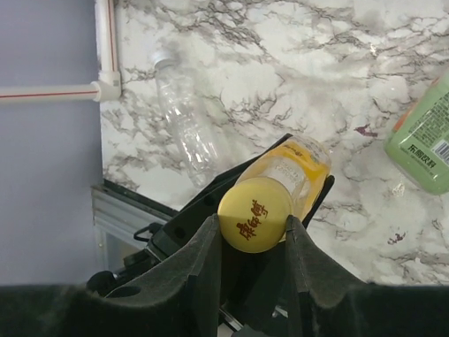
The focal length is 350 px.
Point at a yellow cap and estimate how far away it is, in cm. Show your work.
Location: (254, 210)
Opposite edges: (239, 250), (268, 177)
Size in pixels = √((268 - 239)² + (250 - 177)²) = 79 px
True size ≈ 3.2 cm
Depth = focal length · true size / size in pixels = 350 · 3.2 / 79 = 14.2 cm
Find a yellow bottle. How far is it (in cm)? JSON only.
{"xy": [281, 186], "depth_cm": 14.7}
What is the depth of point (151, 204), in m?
0.66
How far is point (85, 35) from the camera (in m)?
0.65
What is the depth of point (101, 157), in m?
0.74
